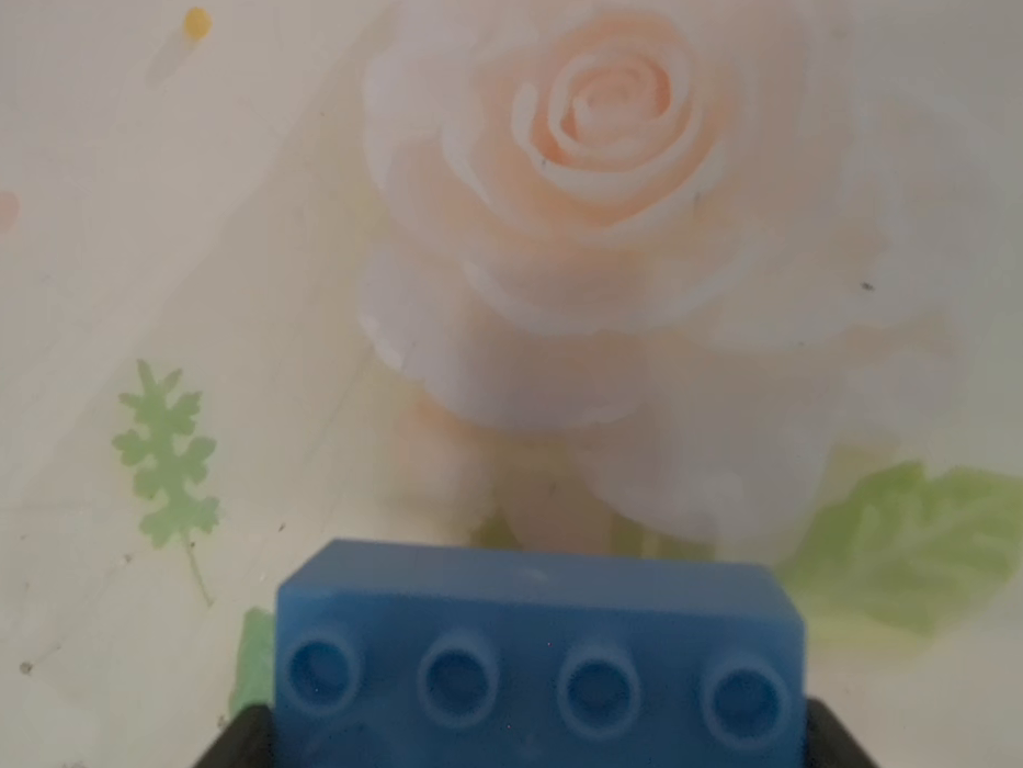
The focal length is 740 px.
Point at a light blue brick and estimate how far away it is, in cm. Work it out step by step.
Location: (544, 714)
Edges: (275, 705), (804, 737)
Size in the image = √((804 - 275)² + (737 - 705)²) = 530 px
Physical size ≈ 6.1 cm
Depth = focal length × physical size / size in the image = 740 × 6.1 / 530 = 8.5 cm
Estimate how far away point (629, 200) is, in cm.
14.2
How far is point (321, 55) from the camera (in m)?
0.151
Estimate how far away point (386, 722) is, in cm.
8.6
